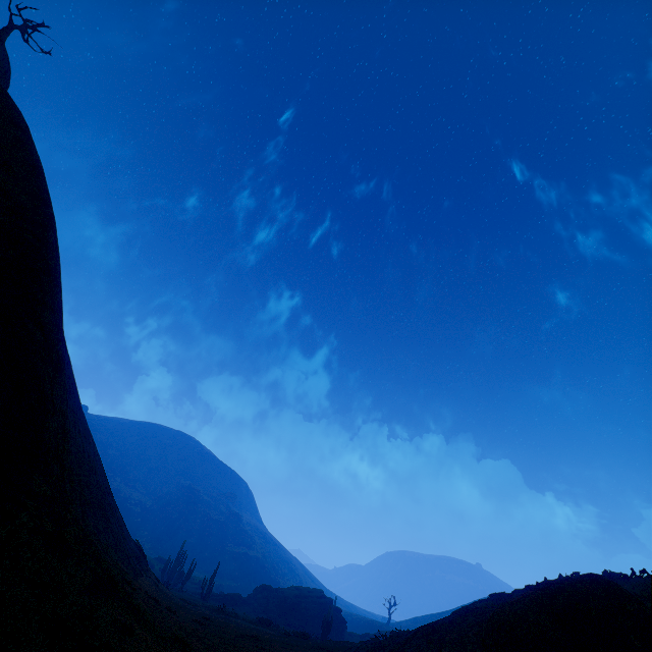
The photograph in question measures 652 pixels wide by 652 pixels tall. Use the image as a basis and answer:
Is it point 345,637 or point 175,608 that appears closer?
point 175,608

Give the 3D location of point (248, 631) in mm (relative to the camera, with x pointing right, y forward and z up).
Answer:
(-4266, 17844, -16701)

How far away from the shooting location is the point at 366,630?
2813 inches

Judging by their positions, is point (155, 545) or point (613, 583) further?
point (155, 545)

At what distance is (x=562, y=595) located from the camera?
272 inches

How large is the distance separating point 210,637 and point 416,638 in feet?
25.3

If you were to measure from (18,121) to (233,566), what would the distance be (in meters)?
90.2

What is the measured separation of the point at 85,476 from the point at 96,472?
2.98 m

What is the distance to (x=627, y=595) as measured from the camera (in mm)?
6789

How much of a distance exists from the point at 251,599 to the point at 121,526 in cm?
3955

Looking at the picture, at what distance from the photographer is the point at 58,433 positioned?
8.32 metres

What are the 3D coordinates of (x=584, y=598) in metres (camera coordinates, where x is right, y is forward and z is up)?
(5.36, 6.77, -5.66)

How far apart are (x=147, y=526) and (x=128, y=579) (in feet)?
282

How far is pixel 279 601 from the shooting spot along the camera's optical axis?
44.8m

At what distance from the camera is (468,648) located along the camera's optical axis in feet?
32.5

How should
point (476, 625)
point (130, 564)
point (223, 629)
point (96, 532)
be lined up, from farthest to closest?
point (130, 564) → point (223, 629) → point (96, 532) → point (476, 625)

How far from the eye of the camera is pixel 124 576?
10.9 metres

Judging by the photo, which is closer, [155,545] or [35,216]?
[35,216]

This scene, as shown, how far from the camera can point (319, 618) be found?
45125 millimetres

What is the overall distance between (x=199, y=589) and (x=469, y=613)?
62.5m

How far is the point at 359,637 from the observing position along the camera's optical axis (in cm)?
5078

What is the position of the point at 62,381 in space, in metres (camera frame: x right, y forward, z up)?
(-7.18, 8.88, -1.51)

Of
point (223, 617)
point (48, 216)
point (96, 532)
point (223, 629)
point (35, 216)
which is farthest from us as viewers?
point (223, 617)
